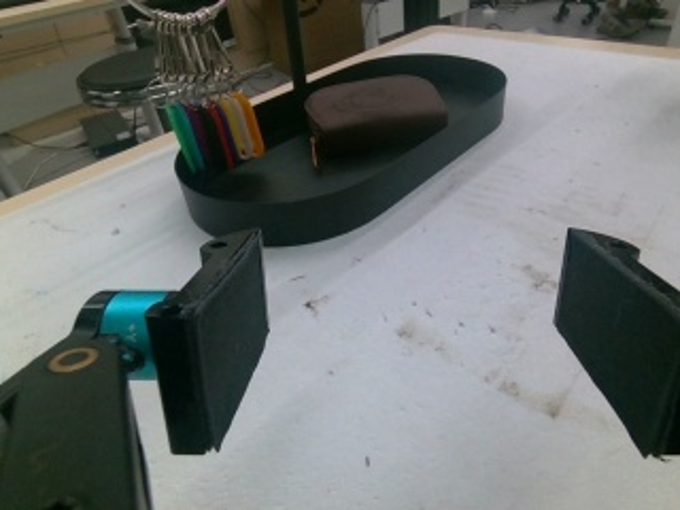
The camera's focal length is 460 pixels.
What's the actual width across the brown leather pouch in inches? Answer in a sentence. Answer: The brown leather pouch is roughly 4.1 in across.
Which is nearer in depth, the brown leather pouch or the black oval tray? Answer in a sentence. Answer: When the brown leather pouch and the black oval tray are compared by distance to the camera, the closer is the black oval tray.
